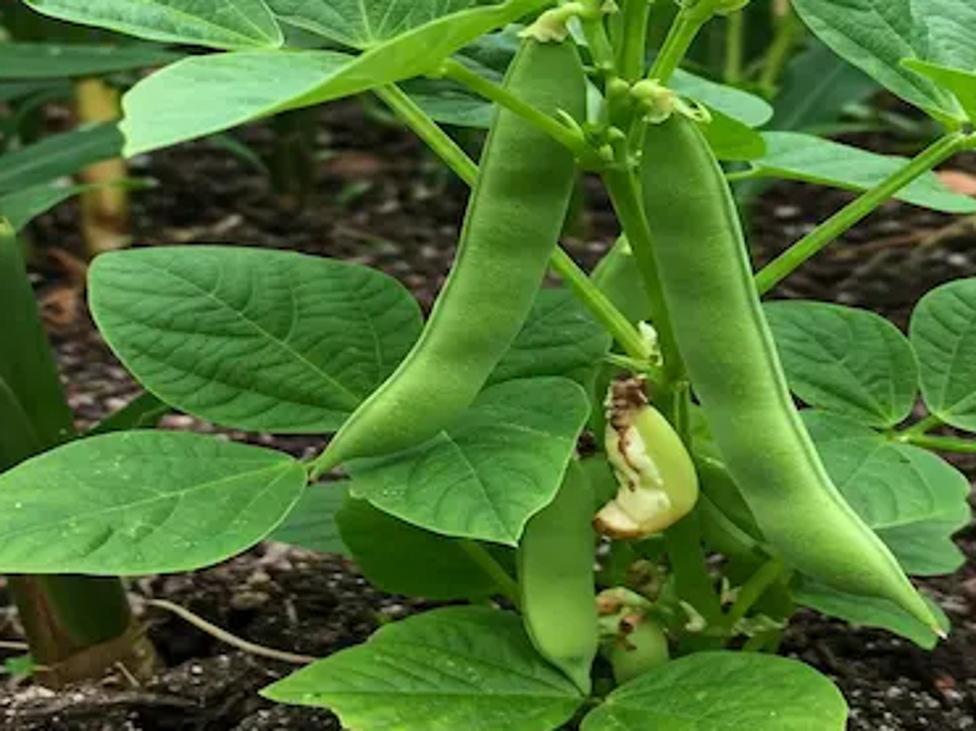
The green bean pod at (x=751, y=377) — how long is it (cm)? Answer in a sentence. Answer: The object referred to as the green bean pod at (x=751, y=377) is roughly 12.1 cm long.
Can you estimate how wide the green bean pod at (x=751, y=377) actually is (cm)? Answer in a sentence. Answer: The real-world width of the green bean pod at (x=751, y=377) is close to 1.7 cm.
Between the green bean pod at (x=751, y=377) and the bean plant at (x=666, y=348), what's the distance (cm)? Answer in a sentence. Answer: The actual distance between the green bean pod at (x=751, y=377) and the bean plant at (x=666, y=348) is close to 4.9 cm.
